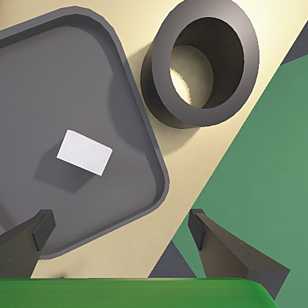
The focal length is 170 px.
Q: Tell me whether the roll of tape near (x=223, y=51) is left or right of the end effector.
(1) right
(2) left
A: (1)
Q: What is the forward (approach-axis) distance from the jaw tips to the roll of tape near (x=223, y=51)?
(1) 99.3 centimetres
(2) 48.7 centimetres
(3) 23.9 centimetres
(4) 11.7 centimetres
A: (4)
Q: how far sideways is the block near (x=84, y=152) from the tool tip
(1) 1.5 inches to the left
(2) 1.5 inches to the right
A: (1)
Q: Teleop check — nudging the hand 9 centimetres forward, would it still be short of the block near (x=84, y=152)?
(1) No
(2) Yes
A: (1)
